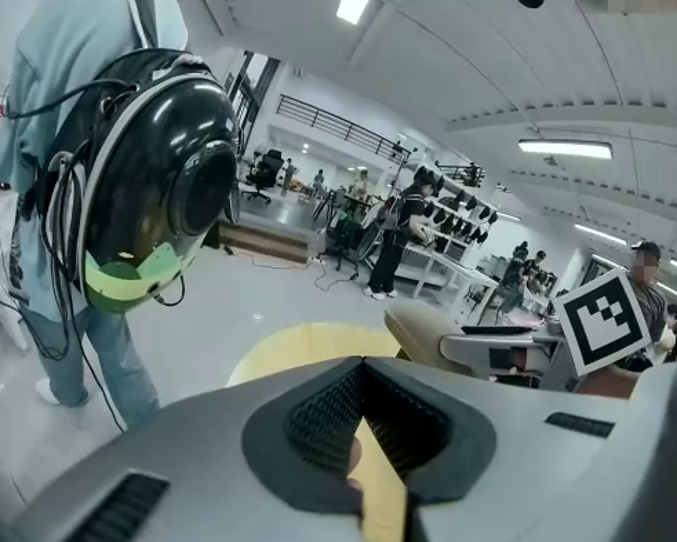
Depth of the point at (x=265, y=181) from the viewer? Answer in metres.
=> 4.096 m
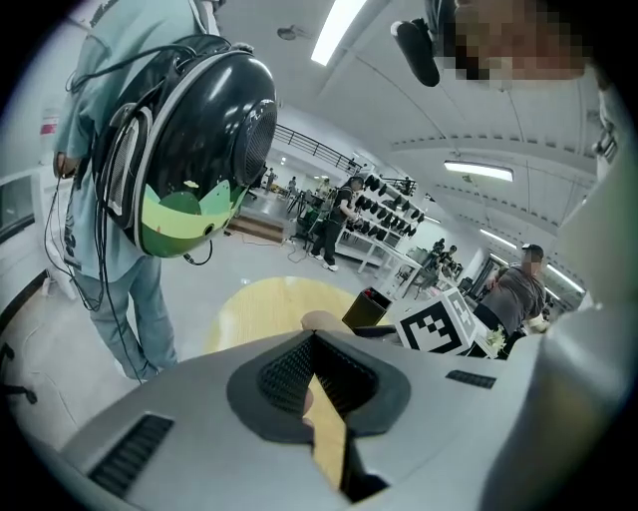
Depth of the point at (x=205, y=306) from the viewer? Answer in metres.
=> 1.012 m
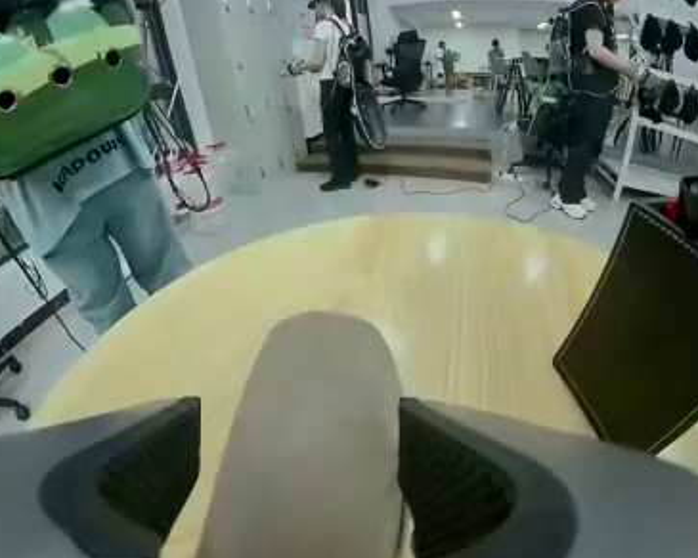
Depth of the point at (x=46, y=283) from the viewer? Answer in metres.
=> 1.211 m
